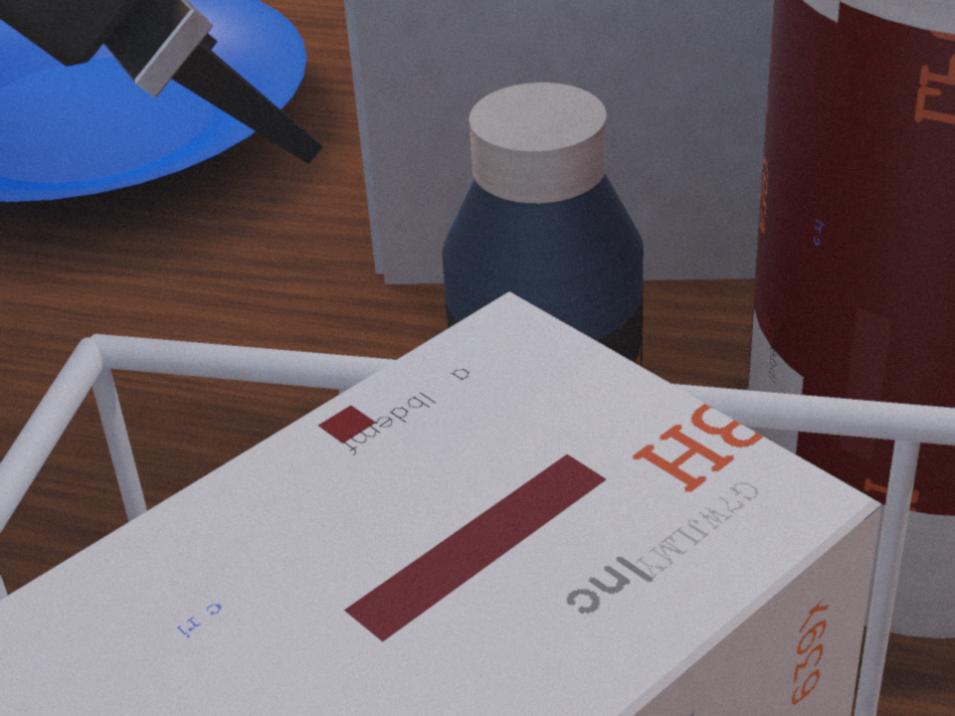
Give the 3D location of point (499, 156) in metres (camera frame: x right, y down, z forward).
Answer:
(0.005, -0.043, 0.332)

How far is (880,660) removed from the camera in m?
0.279

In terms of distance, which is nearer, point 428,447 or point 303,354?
point 428,447

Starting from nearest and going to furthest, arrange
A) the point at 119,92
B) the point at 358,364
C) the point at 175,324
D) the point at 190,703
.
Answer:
the point at 190,703 < the point at 358,364 < the point at 175,324 < the point at 119,92

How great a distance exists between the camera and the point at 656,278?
48.6 centimetres

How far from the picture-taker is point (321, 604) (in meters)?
0.179

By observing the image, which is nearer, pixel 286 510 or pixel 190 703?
pixel 190 703

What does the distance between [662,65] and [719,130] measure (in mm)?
28

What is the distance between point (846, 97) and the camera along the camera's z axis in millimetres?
296

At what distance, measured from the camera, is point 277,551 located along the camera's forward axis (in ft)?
0.611

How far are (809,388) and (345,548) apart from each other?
7.12 inches

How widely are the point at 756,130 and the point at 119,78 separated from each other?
27.1 centimetres

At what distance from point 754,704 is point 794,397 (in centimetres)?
7.3

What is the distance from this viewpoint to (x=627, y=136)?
455 mm

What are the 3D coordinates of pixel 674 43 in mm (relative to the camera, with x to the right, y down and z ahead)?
(55, -88, 435)

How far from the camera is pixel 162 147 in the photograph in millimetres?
559

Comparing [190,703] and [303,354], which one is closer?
[190,703]

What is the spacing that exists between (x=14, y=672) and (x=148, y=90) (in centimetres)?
17.1

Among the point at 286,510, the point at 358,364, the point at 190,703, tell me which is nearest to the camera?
the point at 190,703

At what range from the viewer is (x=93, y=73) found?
608 mm

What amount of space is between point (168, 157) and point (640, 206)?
0.179m

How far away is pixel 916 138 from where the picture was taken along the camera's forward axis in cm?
29.0

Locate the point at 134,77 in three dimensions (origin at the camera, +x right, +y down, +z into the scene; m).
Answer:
(-0.070, -0.057, 0.317)
